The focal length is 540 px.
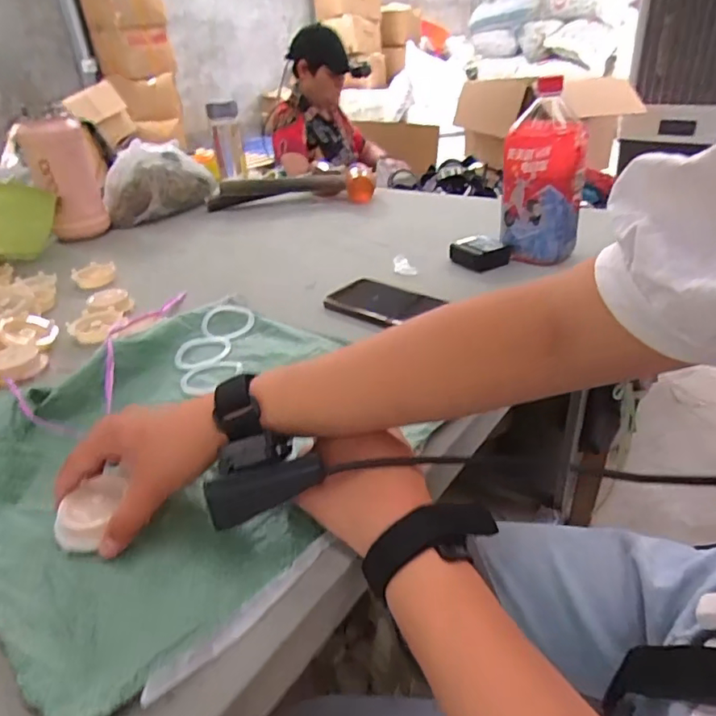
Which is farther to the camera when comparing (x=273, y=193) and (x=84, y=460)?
(x=273, y=193)

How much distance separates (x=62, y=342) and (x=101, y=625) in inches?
15.39

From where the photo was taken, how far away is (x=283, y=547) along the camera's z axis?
1.108ft

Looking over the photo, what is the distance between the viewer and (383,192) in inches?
41.03

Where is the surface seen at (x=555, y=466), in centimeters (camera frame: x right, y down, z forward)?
(38.3, 20.9, 103.6)

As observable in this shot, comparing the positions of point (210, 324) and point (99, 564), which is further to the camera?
point (210, 324)

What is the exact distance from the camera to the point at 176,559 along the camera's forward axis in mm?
334

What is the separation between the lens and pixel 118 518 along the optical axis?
1.079 ft

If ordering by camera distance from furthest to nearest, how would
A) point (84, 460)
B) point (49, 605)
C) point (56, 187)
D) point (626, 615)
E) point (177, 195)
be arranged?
point (177, 195) > point (56, 187) > point (626, 615) > point (84, 460) > point (49, 605)

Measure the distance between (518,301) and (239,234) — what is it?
0.67 m

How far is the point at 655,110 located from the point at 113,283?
7.979 ft

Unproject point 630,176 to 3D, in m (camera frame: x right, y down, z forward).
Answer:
(0.137, -0.092, 0.269)

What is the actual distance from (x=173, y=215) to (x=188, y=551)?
0.78 metres

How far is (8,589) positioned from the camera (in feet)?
1.06

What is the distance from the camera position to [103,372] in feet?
1.60

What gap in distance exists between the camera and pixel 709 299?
0.718 feet

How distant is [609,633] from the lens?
16.13 inches

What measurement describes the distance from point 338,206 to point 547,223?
0.47 meters

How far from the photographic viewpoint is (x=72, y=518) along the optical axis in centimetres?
35.1

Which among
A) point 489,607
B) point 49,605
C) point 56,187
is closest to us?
point 489,607

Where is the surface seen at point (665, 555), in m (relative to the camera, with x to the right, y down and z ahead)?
(0.249, 0.160, 0.434)

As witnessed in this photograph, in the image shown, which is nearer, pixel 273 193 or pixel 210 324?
pixel 210 324

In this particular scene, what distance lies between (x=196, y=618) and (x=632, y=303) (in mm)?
284
